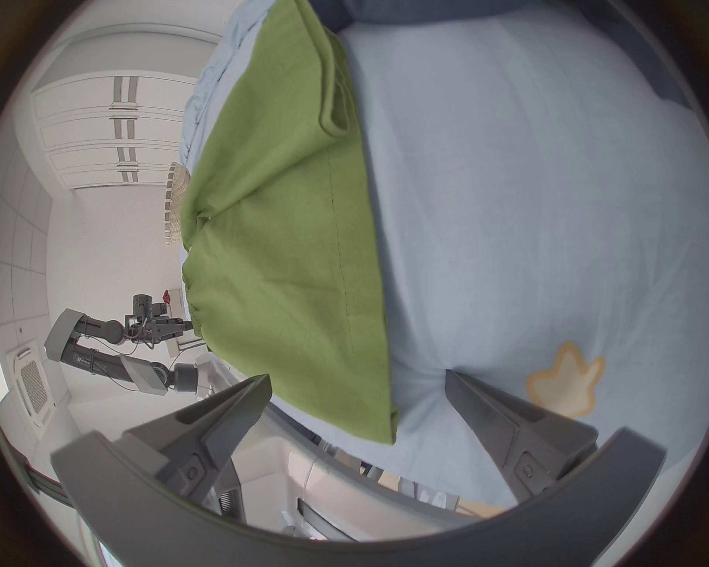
If you measured straight from the spot at (419, 178) to the spot at (284, 446) with a ruler, what would you get? Tell me briefly.
It's about 28 centimetres.

Which would the camera see as farther away: the spot at (269, 183) or the spot at (373, 212)? Tell me briefly.
The more distant is the spot at (269, 183).

Give the depth of the spot at (483, 357) relative to the camera. Tell me briefly.
Roughly 7 centimetres from the viewpoint.

